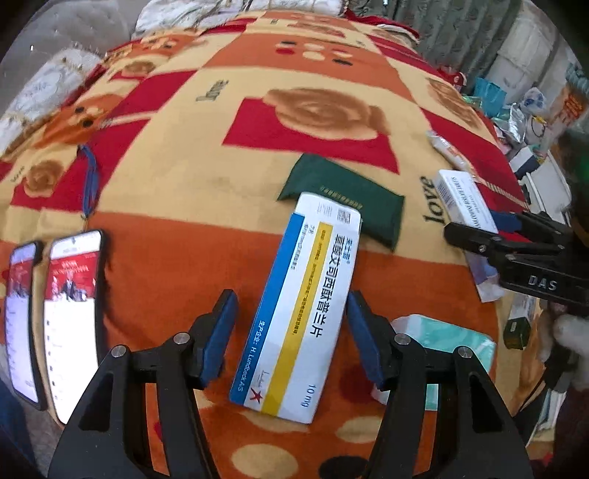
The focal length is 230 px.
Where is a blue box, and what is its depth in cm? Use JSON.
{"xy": [306, 306], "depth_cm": 11.1}
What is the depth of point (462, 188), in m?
0.164
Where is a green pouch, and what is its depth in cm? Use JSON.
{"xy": [379, 217], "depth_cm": 14.9}
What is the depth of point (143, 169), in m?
0.162
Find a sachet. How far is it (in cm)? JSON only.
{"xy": [447, 149], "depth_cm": 19.6}
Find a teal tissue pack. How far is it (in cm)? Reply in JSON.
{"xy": [453, 339], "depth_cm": 9.7}
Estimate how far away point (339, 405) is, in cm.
10.4
